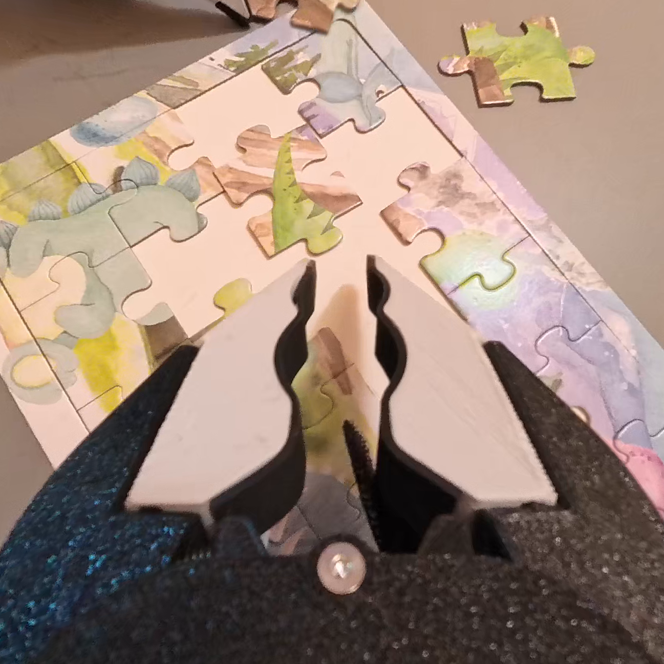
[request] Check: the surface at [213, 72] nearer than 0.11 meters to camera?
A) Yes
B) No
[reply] B
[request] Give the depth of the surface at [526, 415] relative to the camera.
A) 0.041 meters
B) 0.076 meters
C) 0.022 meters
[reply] B
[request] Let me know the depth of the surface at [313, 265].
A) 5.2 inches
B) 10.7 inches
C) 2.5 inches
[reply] A
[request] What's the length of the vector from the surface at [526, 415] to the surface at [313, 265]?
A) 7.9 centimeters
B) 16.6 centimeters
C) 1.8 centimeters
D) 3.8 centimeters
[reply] A
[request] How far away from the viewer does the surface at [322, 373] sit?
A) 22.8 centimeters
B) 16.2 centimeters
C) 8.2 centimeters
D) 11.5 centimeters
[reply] B
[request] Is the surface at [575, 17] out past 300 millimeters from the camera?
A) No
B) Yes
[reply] A
